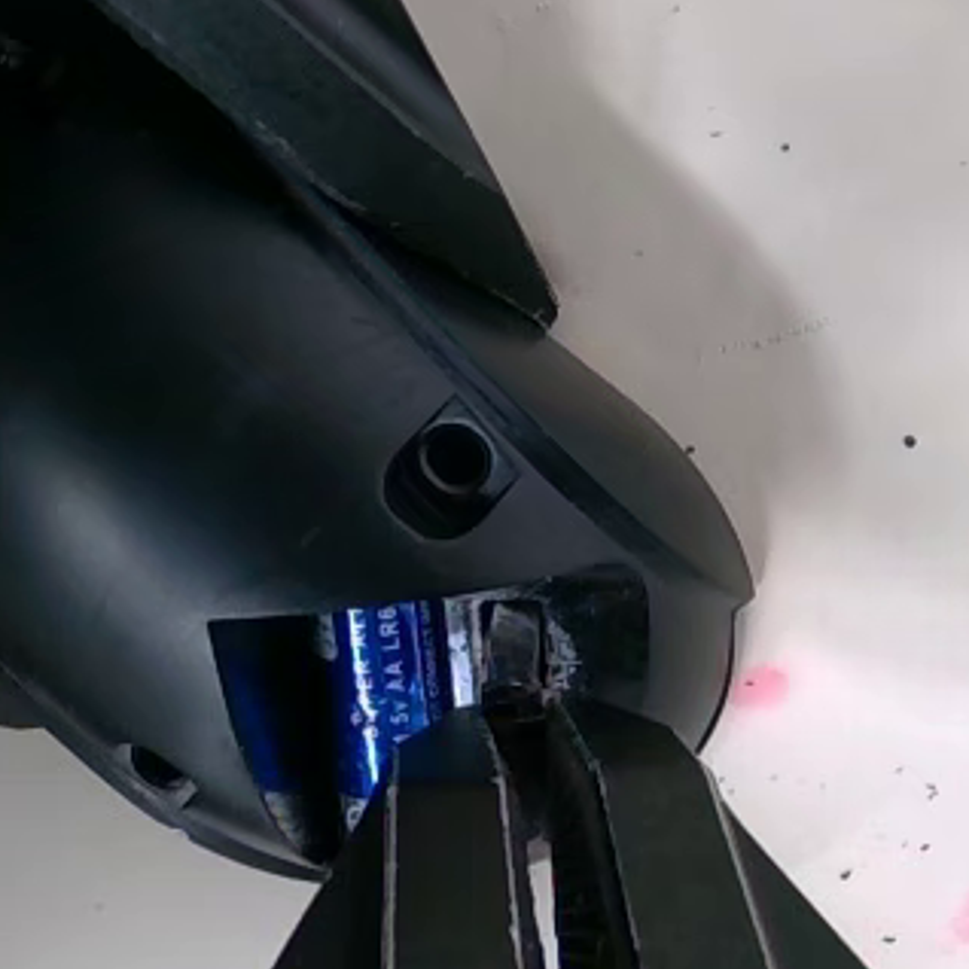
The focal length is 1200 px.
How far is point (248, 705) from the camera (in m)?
0.106
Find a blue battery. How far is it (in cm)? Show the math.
Location: (388, 656)
Edges: (334, 720), (464, 702)
Span in pixels = sqrt((464 - 334)**2 + (720 - 702)**2) = 131 px
Physical span ~ 1.2 cm
Depth = focal length * physical span / span in pixels = 1200 * 1.2 / 131 = 11.0 cm
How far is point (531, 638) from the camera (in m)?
0.108
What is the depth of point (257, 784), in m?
0.108
